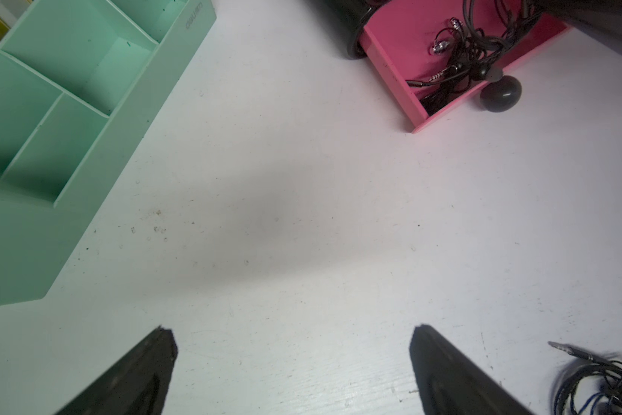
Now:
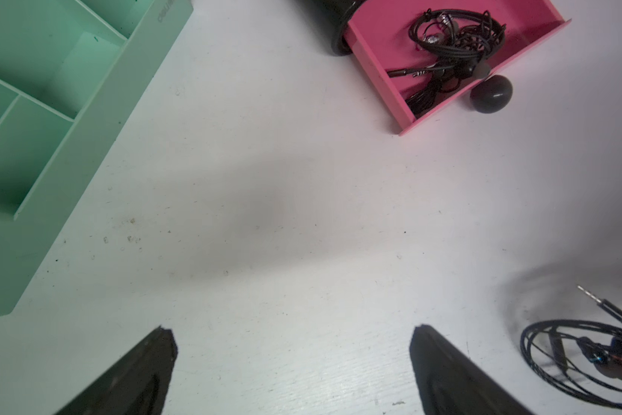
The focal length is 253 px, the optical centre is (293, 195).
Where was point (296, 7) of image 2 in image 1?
[313, 15]
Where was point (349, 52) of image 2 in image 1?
[364, 55]
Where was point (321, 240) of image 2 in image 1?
[337, 232]
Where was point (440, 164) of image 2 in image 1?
[451, 161]
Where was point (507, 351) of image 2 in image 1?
[522, 342]
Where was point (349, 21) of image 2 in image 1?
[365, 26]
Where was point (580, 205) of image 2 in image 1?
[591, 201]
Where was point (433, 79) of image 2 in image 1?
[446, 80]
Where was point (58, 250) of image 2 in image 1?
[88, 239]
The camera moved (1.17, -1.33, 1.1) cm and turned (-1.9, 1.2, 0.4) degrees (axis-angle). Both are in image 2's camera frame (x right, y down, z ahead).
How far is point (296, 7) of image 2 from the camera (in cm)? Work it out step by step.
In image 1: (313, 15)
Lens distortion: small, but non-square pixels can throw off triangulation
Depth: about 27.3 cm
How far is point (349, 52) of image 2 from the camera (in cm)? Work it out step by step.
In image 1: (364, 55)
Lens distortion: small, but non-square pixels can throw off triangulation
Depth: about 25.6 cm
